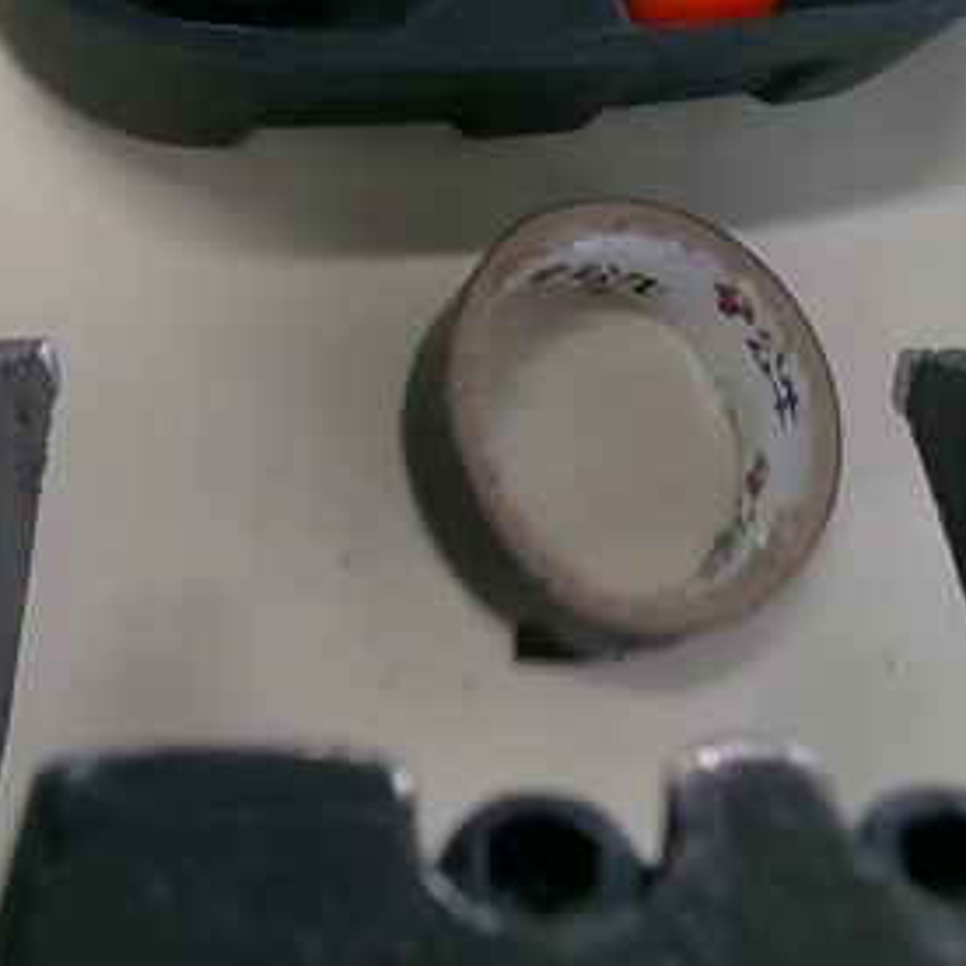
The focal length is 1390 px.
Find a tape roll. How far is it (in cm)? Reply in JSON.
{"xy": [642, 257], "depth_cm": 16.6}
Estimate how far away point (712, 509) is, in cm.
16.5
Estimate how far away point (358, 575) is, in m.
0.149
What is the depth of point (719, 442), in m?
0.169
